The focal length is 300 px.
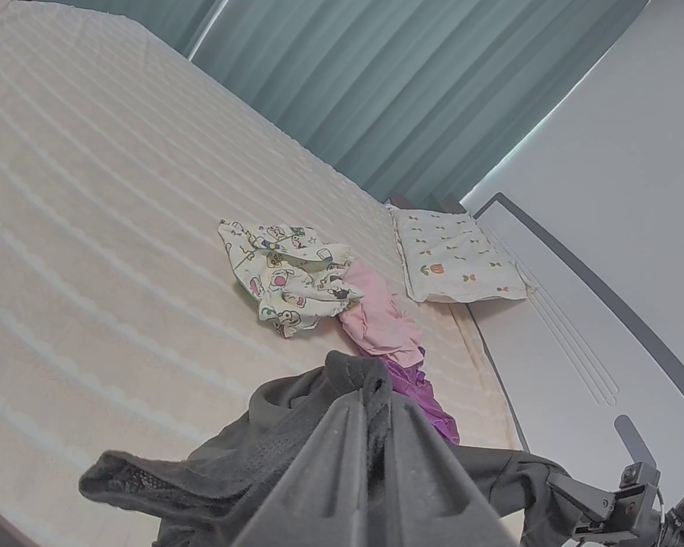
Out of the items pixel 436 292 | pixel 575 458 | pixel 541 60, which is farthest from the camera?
pixel 541 60

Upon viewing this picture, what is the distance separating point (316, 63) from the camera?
1376 mm

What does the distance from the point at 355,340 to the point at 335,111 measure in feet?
4.584

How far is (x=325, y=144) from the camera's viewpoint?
5.323 ft

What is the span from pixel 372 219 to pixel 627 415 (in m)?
1.058

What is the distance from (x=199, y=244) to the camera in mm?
500

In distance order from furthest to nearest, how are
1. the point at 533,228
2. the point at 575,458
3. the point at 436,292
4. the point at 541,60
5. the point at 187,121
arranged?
1. the point at 541,60
2. the point at 533,228
3. the point at 436,292
4. the point at 187,121
5. the point at 575,458

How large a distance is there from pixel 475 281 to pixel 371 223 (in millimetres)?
459

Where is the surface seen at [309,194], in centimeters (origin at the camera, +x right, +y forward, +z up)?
(-10.8, 97.5, 25.8)

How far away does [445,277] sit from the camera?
96.2 centimetres

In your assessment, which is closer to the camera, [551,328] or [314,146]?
[551,328]

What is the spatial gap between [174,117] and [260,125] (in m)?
0.480

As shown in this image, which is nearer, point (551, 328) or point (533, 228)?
point (551, 328)

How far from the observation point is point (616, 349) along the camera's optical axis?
1.890 ft

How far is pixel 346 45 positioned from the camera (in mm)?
1313

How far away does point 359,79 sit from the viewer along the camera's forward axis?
4.629 ft

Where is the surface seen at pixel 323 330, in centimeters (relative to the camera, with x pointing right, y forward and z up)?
(-3.4, 56.9, -10.7)

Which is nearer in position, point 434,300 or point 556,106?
point 434,300

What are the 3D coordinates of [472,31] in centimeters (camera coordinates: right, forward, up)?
(67.3, 120.1, 127.6)

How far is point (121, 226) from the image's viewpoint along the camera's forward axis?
1.331 feet

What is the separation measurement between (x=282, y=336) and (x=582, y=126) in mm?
1595

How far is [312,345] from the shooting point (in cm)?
52.0

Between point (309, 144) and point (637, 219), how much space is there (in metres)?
1.579
